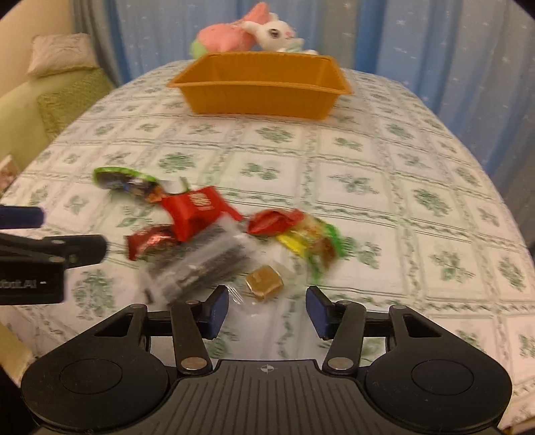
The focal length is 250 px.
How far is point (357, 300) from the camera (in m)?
0.17
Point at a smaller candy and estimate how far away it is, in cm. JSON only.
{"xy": [160, 236], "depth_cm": 18.1}
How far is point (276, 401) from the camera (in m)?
0.04
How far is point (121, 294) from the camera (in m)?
0.16
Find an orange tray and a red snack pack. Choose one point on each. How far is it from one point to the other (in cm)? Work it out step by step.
Orange tray: at (296, 85), depth ~ 29.1 cm
Red snack pack: at (270, 221), depth ~ 19.0 cm
Difference across the image ~ 19.0 cm
Depth difference = 29.1 - 19.0 = 10.1 cm
Total distance = sqrt(difference across the image**2 + depth difference**2) = sqrt(19.0**2 + 10.1**2) = 21.5 cm
